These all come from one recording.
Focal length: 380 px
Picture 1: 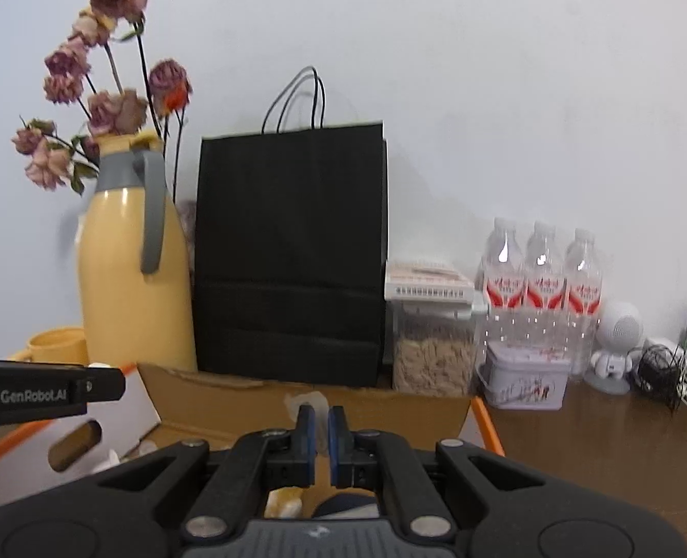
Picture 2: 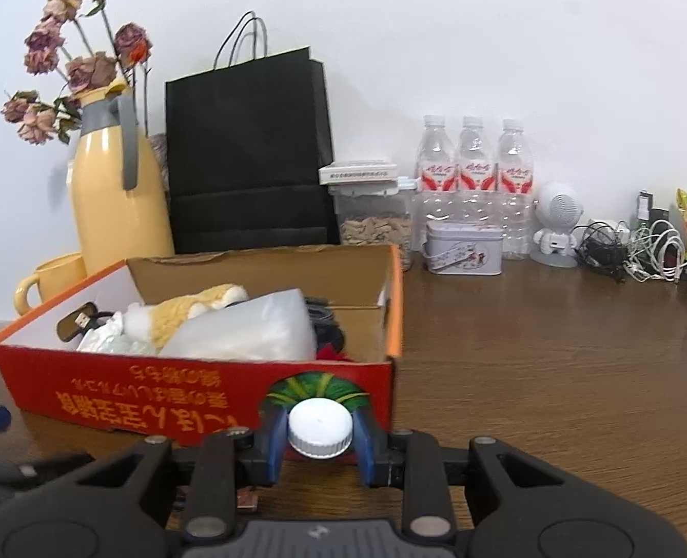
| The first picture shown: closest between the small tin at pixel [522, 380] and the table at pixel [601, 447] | table |
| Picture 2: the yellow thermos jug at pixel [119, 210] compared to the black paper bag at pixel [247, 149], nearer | yellow thermos jug |
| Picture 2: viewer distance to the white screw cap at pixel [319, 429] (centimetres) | 13 |
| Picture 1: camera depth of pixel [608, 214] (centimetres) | 48 |
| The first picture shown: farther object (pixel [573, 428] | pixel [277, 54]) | pixel [277, 54] |
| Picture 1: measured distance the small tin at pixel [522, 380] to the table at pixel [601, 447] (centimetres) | 13 |
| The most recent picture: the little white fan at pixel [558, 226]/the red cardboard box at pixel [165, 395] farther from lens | little white fan |
